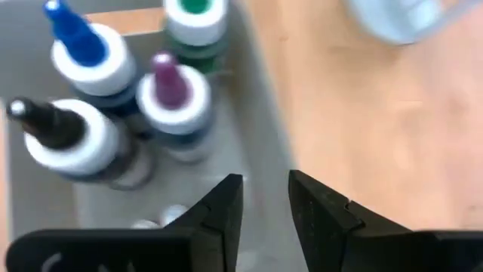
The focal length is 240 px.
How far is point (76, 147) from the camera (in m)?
0.090
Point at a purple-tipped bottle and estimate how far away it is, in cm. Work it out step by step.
Pixel: (170, 98)
Edge pixels: (155, 88), (181, 74)
Span in the image = √((181 − 155)² + (88 − 74)²) = 30 px
Real span ≈ 1.1 cm
Distance from the camera = focal length × real span ÷ span in the image = 240 × 1.1 ÷ 30 = 8.8 cm
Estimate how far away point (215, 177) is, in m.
0.192
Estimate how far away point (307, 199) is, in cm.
8.3
